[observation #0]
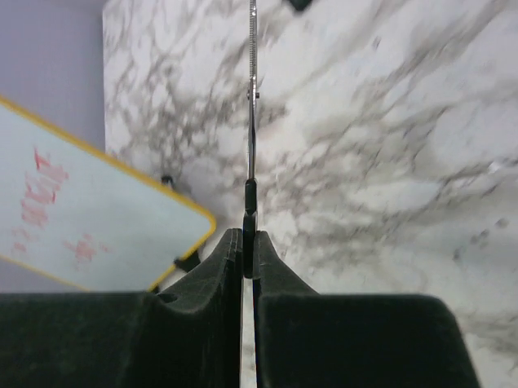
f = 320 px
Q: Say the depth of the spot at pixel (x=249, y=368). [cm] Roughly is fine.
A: 39 cm.
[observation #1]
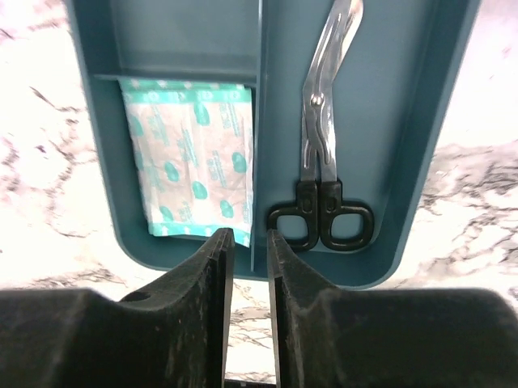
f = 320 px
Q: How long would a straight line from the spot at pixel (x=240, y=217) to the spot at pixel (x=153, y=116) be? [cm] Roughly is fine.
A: 7 cm.
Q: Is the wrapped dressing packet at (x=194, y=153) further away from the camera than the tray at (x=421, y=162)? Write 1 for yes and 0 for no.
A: 1
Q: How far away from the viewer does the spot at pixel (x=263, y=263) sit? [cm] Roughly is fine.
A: 19 cm.
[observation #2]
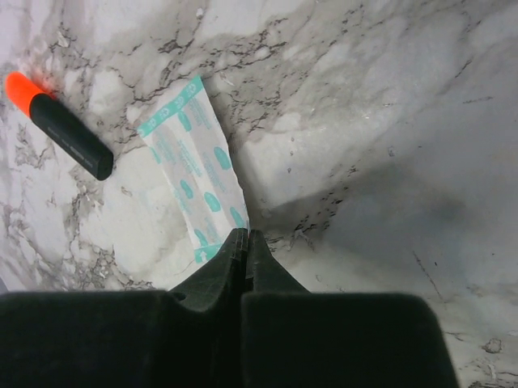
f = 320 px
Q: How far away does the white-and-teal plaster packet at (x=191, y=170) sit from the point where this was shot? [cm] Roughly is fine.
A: 17 cm.
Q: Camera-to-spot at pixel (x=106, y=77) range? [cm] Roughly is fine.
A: 19 cm.
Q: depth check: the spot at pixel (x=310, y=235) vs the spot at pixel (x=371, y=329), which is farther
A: The spot at pixel (x=310, y=235).
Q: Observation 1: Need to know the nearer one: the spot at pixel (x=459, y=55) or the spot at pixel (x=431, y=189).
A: The spot at pixel (x=459, y=55).
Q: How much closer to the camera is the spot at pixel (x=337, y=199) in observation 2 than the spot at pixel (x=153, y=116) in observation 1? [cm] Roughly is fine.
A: 4 cm.
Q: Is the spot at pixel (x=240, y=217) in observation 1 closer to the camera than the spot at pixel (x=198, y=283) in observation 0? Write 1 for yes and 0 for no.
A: 0
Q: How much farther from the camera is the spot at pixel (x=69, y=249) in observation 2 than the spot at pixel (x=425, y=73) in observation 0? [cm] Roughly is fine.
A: 9 cm.
